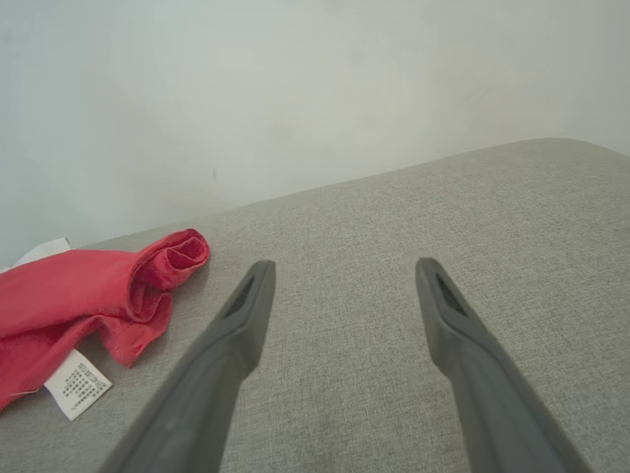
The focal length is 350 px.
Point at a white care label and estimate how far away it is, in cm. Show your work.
Position in the image: (78, 383)
Edge pixels: (57, 402), (94, 365)
Span in pixels = √((94 - 57)² + (402 - 365)²) = 52 px
Physical span ≈ 2.7 cm
Distance = focal length × physical span / span in pixels = 350 × 2.7 / 52 = 18.2 cm
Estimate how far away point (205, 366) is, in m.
0.072
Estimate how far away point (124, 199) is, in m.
0.550
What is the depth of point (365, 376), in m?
0.180
